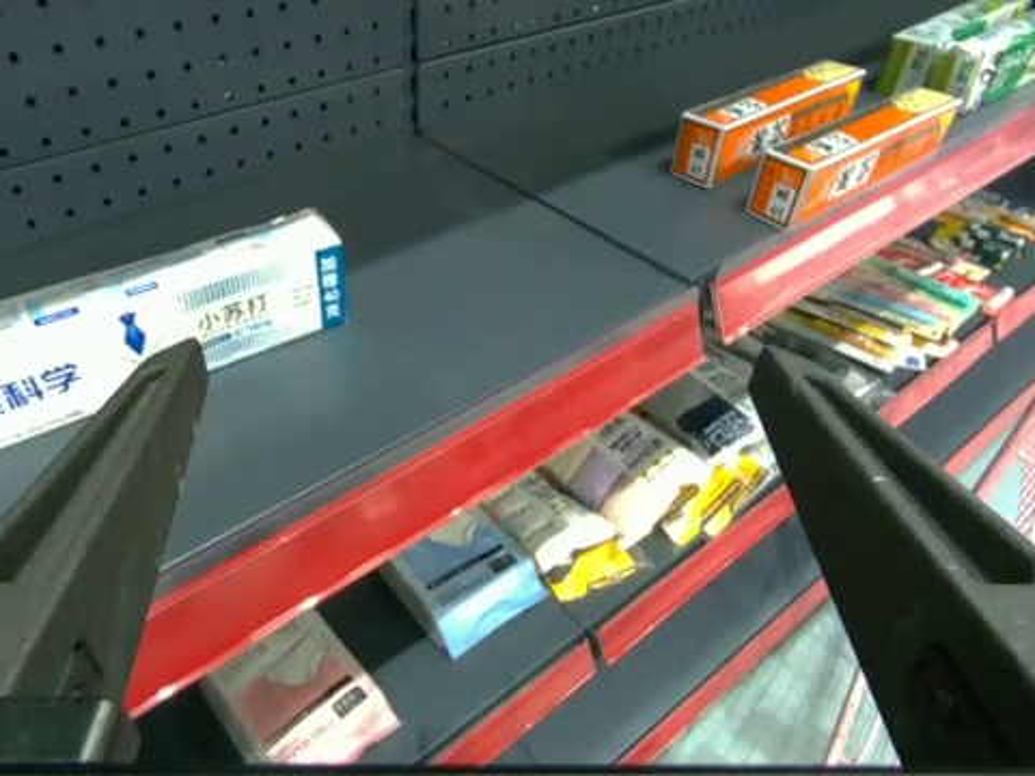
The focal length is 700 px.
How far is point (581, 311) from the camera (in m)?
0.409
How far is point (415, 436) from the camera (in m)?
0.337
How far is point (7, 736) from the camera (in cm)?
6.2
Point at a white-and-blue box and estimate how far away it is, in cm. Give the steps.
Location: (462, 578)
Opposite edges: (414, 616), (515, 546)
Size in the image = √((515 - 414)² + (616 - 546)²) = 123 px
Real size ≈ 12.8 cm
Distance from the camera = focal length × real size / size in the image = 700 × 12.8 / 123 = 72.8 cm
